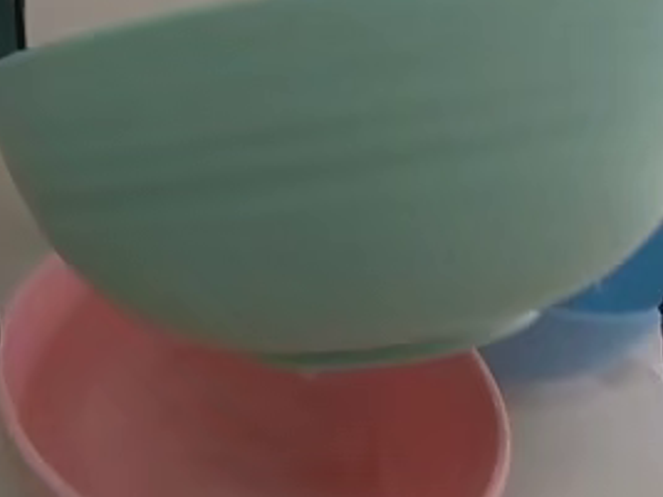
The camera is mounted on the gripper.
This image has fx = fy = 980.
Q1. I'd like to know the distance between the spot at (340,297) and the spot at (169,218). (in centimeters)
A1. 3

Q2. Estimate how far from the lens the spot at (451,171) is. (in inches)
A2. 5

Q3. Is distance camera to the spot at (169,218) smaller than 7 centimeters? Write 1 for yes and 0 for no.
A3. 0

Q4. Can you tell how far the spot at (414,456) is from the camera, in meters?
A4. 0.28

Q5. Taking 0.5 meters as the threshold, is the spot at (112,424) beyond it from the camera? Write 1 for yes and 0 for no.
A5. 0

